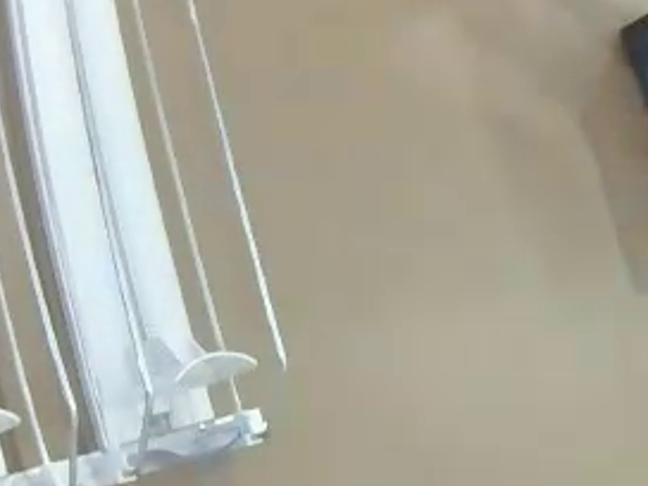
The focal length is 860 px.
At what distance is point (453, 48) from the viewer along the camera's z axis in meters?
0.690

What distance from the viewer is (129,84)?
19.19 inches

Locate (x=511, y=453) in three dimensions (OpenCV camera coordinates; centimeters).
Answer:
(13.2, 14.7, 58.3)

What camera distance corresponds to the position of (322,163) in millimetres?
560

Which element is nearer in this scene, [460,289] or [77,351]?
[77,351]

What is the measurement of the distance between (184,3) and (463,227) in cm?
25.5

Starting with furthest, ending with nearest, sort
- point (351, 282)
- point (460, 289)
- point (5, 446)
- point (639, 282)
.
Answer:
point (639, 282) → point (460, 289) → point (351, 282) → point (5, 446)

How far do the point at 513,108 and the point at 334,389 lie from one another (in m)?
0.327

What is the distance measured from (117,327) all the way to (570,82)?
53.2cm

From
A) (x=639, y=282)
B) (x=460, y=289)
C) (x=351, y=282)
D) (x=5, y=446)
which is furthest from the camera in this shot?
(x=639, y=282)

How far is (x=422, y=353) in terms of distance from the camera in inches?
22.07

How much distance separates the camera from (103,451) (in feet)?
1.319

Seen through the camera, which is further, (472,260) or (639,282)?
(639,282)

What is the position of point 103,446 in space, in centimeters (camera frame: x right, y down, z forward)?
(-10.9, 9.6, 40.4)

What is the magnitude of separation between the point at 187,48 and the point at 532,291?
12.65 inches

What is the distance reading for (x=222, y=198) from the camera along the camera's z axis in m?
0.503

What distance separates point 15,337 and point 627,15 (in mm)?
778

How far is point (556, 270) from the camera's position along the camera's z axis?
2.236 ft

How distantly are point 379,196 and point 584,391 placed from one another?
0.239m

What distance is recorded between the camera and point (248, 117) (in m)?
0.533

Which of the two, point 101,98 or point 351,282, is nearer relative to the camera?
point 101,98

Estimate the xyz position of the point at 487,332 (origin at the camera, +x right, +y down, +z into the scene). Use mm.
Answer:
(117, 63, 607)

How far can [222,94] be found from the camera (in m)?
0.526
